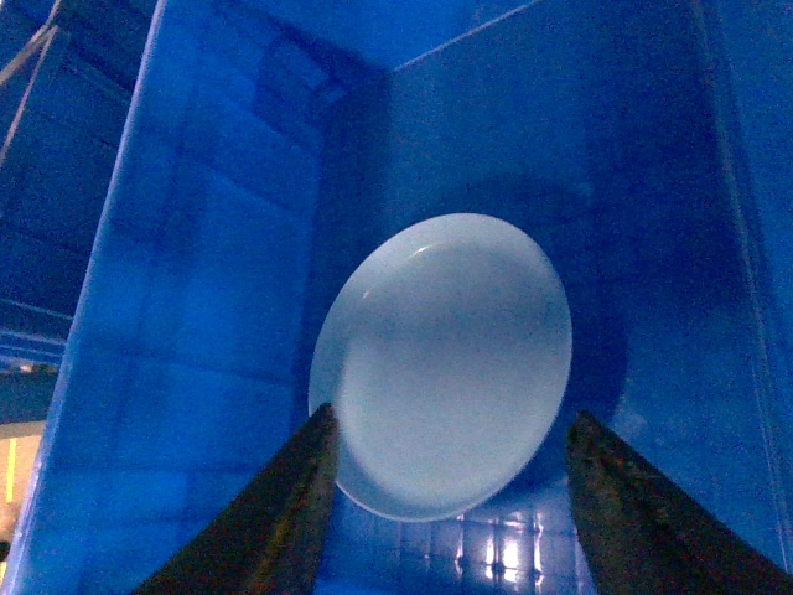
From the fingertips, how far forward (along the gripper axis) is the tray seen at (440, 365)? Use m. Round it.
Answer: ~0.18 m.
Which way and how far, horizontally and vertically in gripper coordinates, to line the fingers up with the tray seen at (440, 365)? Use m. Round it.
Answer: 0.01 m to the right, 0.12 m down.
